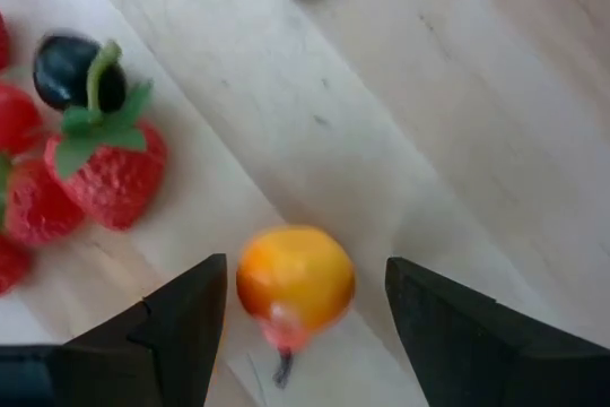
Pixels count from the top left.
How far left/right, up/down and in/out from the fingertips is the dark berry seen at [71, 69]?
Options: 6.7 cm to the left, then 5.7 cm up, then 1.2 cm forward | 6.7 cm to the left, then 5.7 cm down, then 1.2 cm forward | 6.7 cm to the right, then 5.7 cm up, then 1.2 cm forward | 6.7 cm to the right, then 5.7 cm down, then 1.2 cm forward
6.7 cm to the left, then 5.7 cm up, then 1.2 cm forward
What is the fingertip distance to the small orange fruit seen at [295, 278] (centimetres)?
2.0 cm
